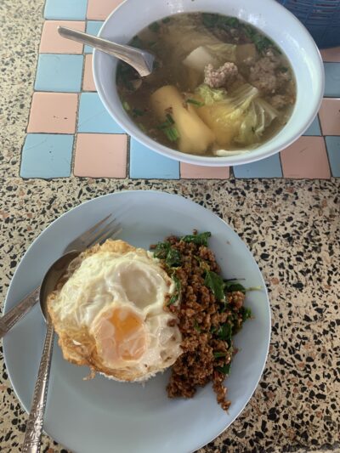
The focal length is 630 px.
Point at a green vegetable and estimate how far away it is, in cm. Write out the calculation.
Position in the image: (236, 114)
Endpoints: (196, 93), (269, 124)
Apparent size = √((269 - 196)² + (124 - 93)²) = 79 px
True size ≈ 7.7 cm
Depth = focal length · true size / apparent size = 630 · 7.7 / 79 = 61.4 cm
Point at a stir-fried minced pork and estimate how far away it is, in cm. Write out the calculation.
Position in the image: (202, 321)
Endpoints: (194, 236), (223, 408)
Apparent size = √((223 - 194)² + (408 - 236)²) = 174 px
True size ≈ 14.2 cm
Depth = focal length · true size / apparent size = 630 · 14.2 / 174 = 51.4 cm
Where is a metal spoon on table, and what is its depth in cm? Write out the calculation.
Position in the image: (114, 50)
Endpoints: (58, 27), (152, 65)
Apparent size = √((152 - 58)² + (65 - 27)²) = 101 px
True size ≈ 9.5 cm
Depth = focal length · true size / apparent size = 630 · 9.5 / 101 = 59.3 cm
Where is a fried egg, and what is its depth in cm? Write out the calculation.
Position in the image: (116, 313)
Endpoints: (87, 251), (148, 377)
Apparent size = √((148 - 87)² + (377 - 251)²) = 140 px
True size ≈ 11.1 cm
Depth = focal length · true size / apparent size = 630 · 11.1 / 140 = 50.0 cm
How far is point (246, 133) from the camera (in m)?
0.602
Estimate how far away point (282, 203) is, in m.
0.624
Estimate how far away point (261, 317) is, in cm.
52.4
